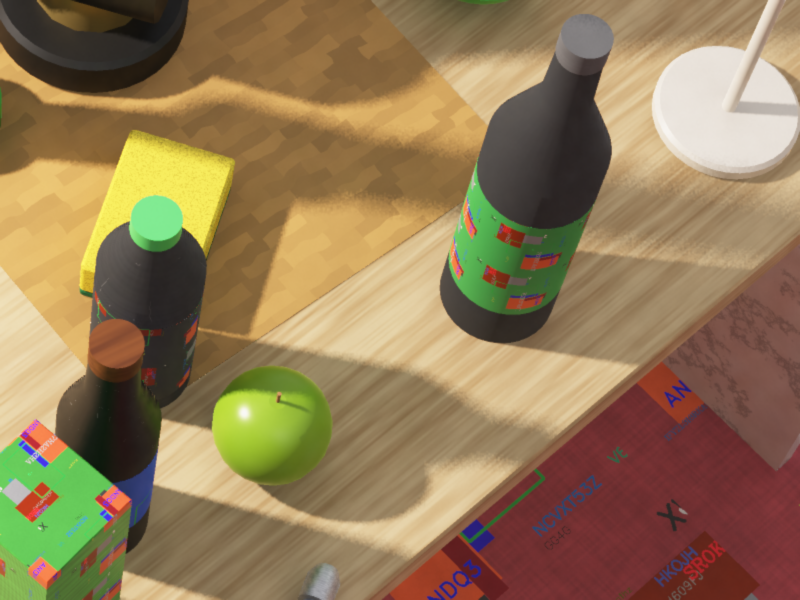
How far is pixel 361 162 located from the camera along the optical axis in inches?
71.52

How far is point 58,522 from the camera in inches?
56.72

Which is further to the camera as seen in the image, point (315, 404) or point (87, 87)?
point (87, 87)

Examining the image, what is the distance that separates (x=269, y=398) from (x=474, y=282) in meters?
0.158

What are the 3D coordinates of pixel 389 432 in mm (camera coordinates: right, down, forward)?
(-7, 84, 1726)

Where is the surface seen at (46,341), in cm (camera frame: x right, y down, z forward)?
(-22.3, 2.6, 172.3)

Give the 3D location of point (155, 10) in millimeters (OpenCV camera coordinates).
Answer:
(-156, -184, 1739)

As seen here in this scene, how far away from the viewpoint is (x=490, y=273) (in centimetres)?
169.5

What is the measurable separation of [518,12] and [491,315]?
262 mm

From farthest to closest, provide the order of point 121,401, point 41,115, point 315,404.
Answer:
point 41,115 > point 315,404 > point 121,401

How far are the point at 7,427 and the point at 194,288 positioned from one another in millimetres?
175

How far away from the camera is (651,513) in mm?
2524

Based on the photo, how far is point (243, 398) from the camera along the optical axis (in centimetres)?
165.2

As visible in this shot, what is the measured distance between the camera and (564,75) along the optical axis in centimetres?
153.7

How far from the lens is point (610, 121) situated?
1860 millimetres

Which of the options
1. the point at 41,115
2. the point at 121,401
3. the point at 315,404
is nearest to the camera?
the point at 121,401

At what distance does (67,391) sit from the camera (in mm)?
1546

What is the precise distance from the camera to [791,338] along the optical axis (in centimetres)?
240.5

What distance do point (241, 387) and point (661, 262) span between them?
0.321m

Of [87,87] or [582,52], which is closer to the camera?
[582,52]

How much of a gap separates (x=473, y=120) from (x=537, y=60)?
0.070 metres

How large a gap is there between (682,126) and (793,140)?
7.8 centimetres

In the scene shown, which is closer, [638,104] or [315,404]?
[315,404]
